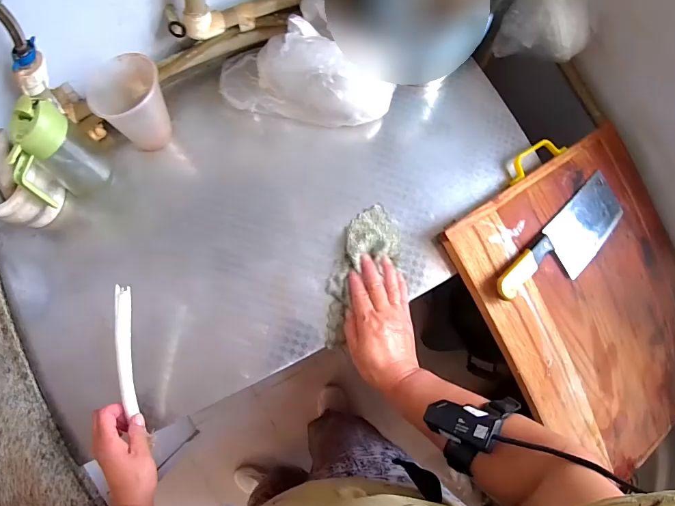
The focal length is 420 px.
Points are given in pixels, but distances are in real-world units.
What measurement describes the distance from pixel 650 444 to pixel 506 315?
1.434 ft

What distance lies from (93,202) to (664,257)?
3.085ft

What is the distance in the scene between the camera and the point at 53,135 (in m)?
0.37

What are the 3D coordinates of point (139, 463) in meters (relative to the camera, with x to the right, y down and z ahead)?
(-0.207, 0.219, 0.364)

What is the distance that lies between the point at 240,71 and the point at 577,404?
2.236 feet

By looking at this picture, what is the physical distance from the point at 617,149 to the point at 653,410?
0.46 metres

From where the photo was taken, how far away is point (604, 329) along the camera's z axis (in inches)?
21.40

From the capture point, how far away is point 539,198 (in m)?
0.54

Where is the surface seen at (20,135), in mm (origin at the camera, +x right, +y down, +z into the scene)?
(-336, -129, 341)

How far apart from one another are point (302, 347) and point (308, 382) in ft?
2.53

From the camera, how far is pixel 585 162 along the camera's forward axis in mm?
562

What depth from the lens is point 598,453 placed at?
0.52m

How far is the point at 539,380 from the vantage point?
1.698 feet

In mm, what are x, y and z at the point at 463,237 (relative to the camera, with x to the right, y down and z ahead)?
(159, -20, 515)

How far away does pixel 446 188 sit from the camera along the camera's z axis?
55.8cm

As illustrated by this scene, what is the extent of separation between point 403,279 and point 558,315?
235mm

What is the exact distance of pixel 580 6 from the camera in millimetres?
454

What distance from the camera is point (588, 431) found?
0.52 m
